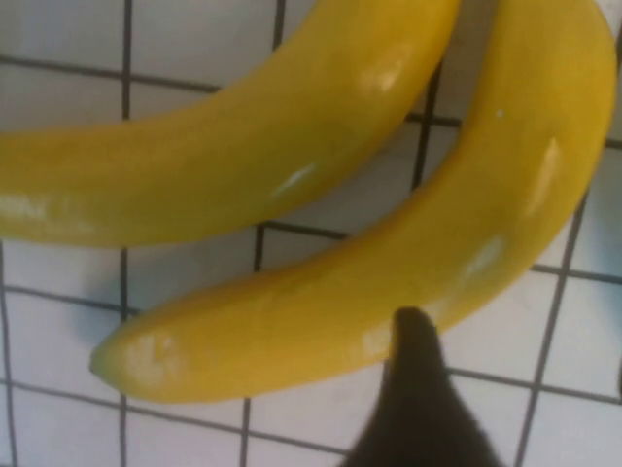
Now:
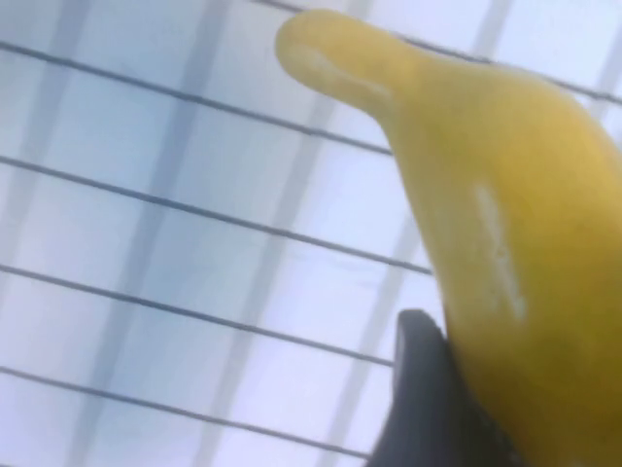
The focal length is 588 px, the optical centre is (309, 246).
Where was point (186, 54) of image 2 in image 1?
out of view
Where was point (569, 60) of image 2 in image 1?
out of view
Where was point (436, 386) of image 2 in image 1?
on the gripper
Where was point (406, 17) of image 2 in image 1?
out of view
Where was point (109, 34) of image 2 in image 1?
out of view
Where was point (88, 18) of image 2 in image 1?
out of view
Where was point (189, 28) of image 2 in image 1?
out of view
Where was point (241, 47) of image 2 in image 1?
out of view
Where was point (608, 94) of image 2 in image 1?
out of view
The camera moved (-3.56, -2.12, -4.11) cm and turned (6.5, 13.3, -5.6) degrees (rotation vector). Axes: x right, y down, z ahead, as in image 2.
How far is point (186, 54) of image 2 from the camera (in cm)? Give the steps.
Match in image 1: out of view, so can't triangulate
Depth ≈ 23.7 cm
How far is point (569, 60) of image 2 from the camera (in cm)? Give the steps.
Match in image 1: out of view, so can't triangulate
Depth ≈ 23.2 cm
